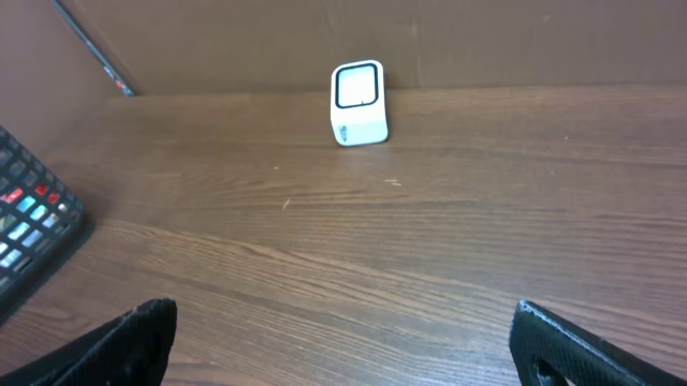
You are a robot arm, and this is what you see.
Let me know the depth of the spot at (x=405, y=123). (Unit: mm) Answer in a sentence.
In camera coordinates, the spot at (x=405, y=123) has a depth of 606 mm.
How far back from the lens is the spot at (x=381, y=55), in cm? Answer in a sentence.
The camera sees the spot at (x=381, y=55) at a depth of 63.9 cm.
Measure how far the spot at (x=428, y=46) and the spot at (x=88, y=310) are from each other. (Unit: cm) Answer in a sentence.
Going straight from the spot at (x=428, y=46) to the spot at (x=88, y=310) covers 68.5 cm.
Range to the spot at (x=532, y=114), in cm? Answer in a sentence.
From the viewpoint of this photo, the spot at (x=532, y=114) is 54.6 cm away.
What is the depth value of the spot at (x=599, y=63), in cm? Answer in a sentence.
The z-distance from the camera to the spot at (x=599, y=63) is 52.5 cm.
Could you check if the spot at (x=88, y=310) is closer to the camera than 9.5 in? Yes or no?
No
